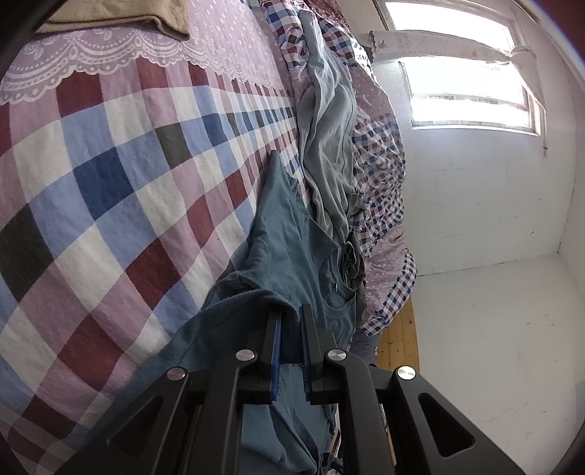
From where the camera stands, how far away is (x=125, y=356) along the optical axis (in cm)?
7.2

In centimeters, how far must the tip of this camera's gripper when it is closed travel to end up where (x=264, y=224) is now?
8.8

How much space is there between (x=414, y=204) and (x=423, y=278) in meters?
0.665

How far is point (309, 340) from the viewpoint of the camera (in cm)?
8.8

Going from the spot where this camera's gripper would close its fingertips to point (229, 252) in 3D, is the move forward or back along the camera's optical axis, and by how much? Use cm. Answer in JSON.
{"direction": "forward", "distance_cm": 2.3}

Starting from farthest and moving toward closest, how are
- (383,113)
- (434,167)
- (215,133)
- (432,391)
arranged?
1. (434,167)
2. (383,113)
3. (215,133)
4. (432,391)

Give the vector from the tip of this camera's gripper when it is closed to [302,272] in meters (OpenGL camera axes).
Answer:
(0.019, 0.012, -0.153)

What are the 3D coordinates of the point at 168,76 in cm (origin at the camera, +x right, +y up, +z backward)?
(-7.2, 10.6, -8.9)

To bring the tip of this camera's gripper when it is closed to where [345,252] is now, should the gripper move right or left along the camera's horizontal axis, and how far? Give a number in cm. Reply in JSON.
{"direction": "right", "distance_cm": 13.8}

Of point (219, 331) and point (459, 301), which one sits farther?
point (459, 301)

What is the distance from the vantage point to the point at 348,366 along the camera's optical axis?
0.069 meters

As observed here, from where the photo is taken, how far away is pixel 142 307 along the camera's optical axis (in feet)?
0.281

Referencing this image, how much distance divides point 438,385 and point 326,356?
4.715ft

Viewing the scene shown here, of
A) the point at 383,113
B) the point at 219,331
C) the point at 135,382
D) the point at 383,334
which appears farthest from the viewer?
the point at 383,334

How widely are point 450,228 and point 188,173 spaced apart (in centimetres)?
172.3

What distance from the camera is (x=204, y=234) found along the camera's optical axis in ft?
0.424

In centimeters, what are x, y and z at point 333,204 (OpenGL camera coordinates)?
(10.0, 10.7, -47.3)

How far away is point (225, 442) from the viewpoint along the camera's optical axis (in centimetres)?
4.0

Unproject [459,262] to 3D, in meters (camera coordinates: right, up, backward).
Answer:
(1.402, -0.070, -1.453)

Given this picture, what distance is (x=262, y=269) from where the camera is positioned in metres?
0.157

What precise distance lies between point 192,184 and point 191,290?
0.061m

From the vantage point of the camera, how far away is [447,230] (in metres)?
1.325

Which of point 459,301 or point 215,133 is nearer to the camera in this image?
point 215,133

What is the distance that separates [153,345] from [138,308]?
20mm

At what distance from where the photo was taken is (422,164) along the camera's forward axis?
1123mm

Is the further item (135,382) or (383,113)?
(383,113)

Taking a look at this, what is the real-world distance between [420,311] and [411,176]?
94.0 cm
